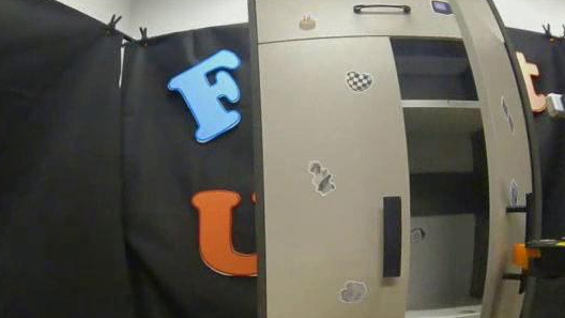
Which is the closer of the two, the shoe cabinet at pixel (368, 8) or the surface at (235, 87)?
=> The shoe cabinet at pixel (368, 8).
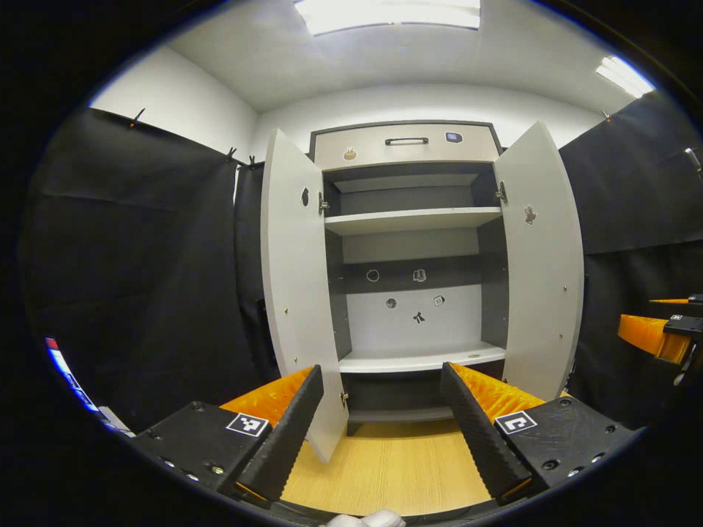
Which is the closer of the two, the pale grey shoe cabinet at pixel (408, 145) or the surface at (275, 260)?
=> The surface at (275, 260).
